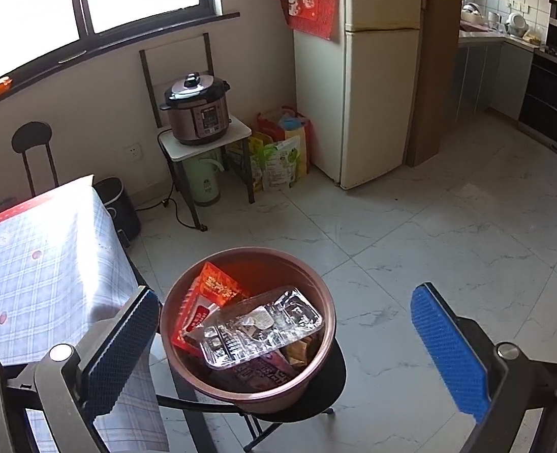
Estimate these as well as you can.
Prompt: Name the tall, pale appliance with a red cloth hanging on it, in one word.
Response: Fridge

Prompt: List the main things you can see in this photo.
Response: A round tub of packaged items on a black stool, a table with a checked cloth, an electric cooker on a chair, some bags, a fridge and two gripper fingers.

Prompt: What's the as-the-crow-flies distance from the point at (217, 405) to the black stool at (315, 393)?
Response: Estimated: 20.2 centimeters.

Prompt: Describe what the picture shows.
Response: A gripper with blue-padded fingers is in a tiled room, facing a round brown tub of packets on a black stool, with a cloth-covered table to the left and a fridge and kitchen area behind.

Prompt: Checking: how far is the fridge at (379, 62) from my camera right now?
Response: I'd estimate 123.1 centimeters.

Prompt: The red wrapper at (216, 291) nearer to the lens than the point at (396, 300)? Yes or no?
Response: Yes.

